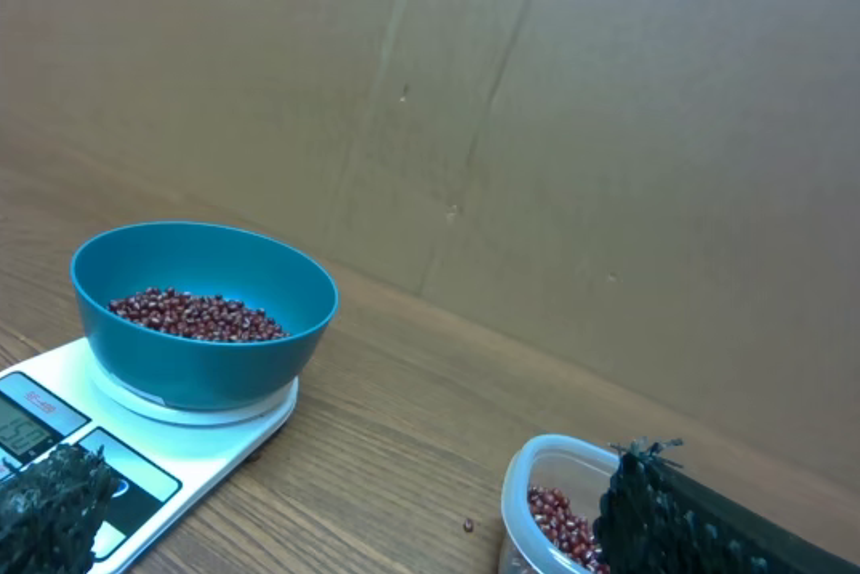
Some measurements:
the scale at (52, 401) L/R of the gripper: left
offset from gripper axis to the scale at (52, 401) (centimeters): 19.0 left, then 12.3 down
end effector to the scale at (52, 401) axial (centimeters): 18.4
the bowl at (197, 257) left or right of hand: left
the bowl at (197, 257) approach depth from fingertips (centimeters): 31.0
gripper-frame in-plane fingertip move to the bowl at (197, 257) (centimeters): 13.2 left, then 7.8 down
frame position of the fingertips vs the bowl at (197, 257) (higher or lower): lower
